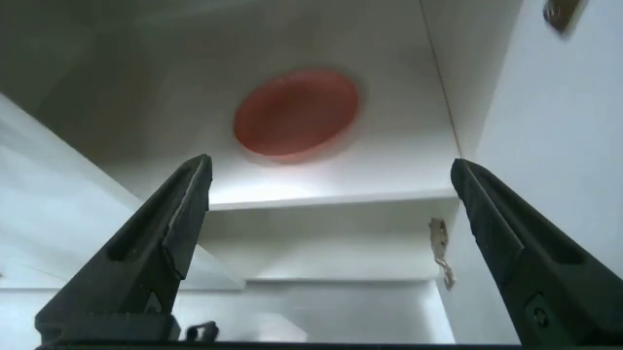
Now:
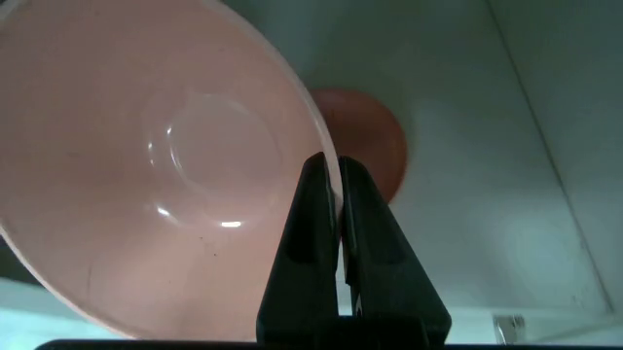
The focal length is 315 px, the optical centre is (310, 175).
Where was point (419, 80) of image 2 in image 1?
[369, 60]
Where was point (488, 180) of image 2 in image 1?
[403, 116]
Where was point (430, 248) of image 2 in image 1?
[365, 153]
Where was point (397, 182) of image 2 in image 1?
[349, 120]
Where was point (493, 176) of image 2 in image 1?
[407, 114]
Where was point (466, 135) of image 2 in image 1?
[394, 92]
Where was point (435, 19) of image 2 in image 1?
[384, 22]
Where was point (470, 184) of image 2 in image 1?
[393, 118]
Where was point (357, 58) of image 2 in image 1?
[329, 48]
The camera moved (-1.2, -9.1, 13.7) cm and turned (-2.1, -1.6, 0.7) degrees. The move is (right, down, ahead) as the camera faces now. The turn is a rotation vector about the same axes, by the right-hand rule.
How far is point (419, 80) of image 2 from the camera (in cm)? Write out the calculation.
In image 1: (369, 60)
Lens distortion: small
Without the rotation = (369, 60) rotated by (2.1, 1.6, -0.7) degrees = (378, 45)
Parallax in x = 378 - 419 = -41 px
Pixels from centre = 378 - 310 = 68 px
Depth = (focal length · move right - pixels from centre · move ahead) / parallax = (315 · (-1.2) - 68 · 13.7) / (-41) = (-378 - 931.6) / (-41) = -1309.6 / (-41) = 31.9 cm
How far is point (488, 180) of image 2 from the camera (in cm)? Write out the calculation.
In image 1: (403, 116)
Lens distortion: small
Without the rotation = (403, 116) rotated by (2.1, 1.6, -0.7) degrees = (413, 102)
Parallax in y = 102 - 180 = -78 px
Pixels from centre = 102 - 175 = -73 px
Depth = (focal length · move down - pixels from centre · move ahead) / parallax = (315 · (-9.1) - (-73) · 13.7) / (-78) = (-2866.5 - (-1000.1)) / (-78) = -1866.4 / (-78) = 23.9 cm
